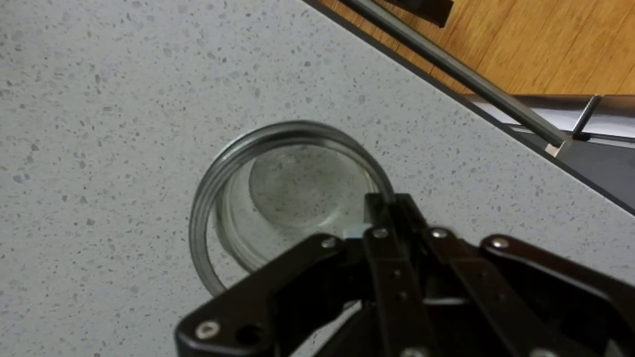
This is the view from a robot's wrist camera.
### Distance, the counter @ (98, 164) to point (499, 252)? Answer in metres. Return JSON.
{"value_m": 0.212}

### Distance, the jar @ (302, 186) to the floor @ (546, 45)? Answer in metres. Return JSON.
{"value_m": 1.322}

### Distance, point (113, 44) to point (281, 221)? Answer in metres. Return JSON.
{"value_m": 0.140}

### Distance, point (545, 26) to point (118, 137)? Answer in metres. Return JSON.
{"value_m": 1.394}

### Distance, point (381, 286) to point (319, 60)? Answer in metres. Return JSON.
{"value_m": 0.167}

